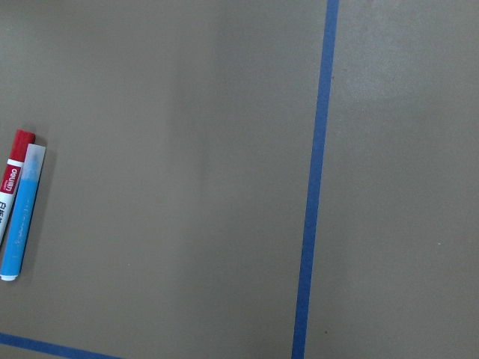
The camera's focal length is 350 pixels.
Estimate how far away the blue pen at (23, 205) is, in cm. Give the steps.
Actual span: about 13.3 cm
Opposite edges: (7, 281), (37, 145)
Span in the image = sqrt((37 - 7)^2 + (281 - 145)^2) = 139 px
Depth = focal length * actual span / span in the image = 350 * 13.3 / 139 = 33.5 cm
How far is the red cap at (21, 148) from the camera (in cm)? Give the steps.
Actual span: about 2.9 cm
Opposite edges: (18, 160), (26, 131)
Span in the image = sqrt((26 - 18)^2 + (160 - 131)^2) = 30 px
Depth = focal length * actual span / span in the image = 350 * 2.9 / 30 = 33.8 cm
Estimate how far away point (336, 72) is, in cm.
30.5
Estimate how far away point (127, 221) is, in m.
0.325
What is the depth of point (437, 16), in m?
0.295
